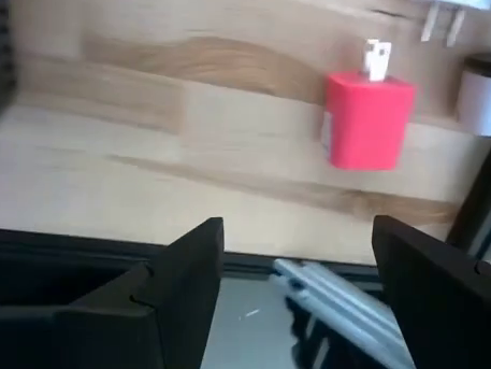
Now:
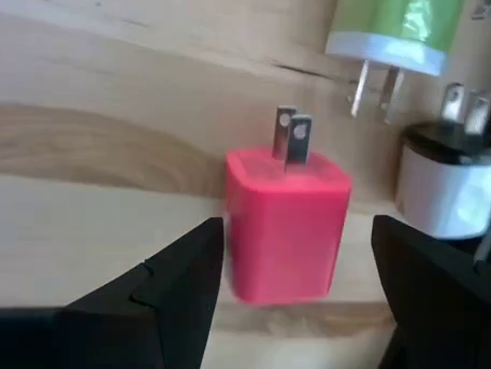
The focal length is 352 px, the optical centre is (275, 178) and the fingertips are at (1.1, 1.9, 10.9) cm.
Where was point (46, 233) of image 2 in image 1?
[220, 123]
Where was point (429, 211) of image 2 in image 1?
[479, 115]
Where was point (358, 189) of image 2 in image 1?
[425, 104]
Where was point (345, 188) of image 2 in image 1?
[411, 91]
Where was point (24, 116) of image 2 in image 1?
[214, 45]
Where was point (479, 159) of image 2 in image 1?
out of view
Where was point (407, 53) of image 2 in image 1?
out of view
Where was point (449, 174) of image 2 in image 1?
out of view
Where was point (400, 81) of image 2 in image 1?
[462, 18]
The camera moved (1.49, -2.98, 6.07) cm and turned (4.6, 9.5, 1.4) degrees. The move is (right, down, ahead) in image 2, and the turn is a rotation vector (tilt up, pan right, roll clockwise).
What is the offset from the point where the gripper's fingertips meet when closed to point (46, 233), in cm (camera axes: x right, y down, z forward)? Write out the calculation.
Same point in image 1: (220, 123)
Lens distortion: small
Without the rotation = (220, 123) rotated by (-4.6, -9.5, -1.4) degrees = (158, 152)
Disparity in x = 158 − 46 = 112 px
Pixels from centre = 158 − 275 = -117 px
Depth = (focal length × move right − pixels from centre × move ahead) ÷ disparity = (352 × 1.49 − (-117) × 6.07) ÷ 112 = (524.48 − (-710.19)) ÷ 112 = 1234.67 ÷ 112 = 11.0 cm
Right of the camera = (x − centre x) × depth ÷ focal length = (46 − 275) × 11.0 ÷ 352 = -7.2 cm
Down from the camera = (y − centre y) × depth ÷ focal length = (233 − 178) × 11.0 ÷ 352 = 1.7 cm
Offset = (right, down, depth) − fingertips = (-7.2, 1.7, 11.0) − (1.1, 1.9, 10.9) = (-8.3, -0.2, 0.1) cm
Is that point where the fingertips would close? no
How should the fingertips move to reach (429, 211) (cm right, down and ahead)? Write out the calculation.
Same point in image 1: (479, 115)
Lens distortion: small
Without the rotation = (479, 115) rotated by (-4.6, -9.5, -1.4) degrees = (404, 144)
Disparity in y = 144 − 211 = -67 px
Pixels from centre = 144 − 178 = -34 px
Depth = (focal length × move down − pixels from centre × move ahead) ÷ disparity = (352 × (-2.98) − (-34) × 6.07) ÷ (-67) = (-1048.96 − (-206.38)) ÷ (-67) = -842.58 ÷ (-67) = 12.6 cm
Right of the camera = (x − centre x) × depth ÷ focal length = (429 − 275) × 12.6 ÷ 352 = 5.5 cm
Down from the camera = (y − centre y) × depth ÷ focal length = (211 − 178) × 12.6 ÷ 352 = 1.2 cm
Offset = (right, down, depth) − fingertips = (5.5, 1.2, 12.6) − (1.1, 1.9, 10.9) = (4.4, -0.7, 1.7) cm
Is that point where the fingertips would close? no
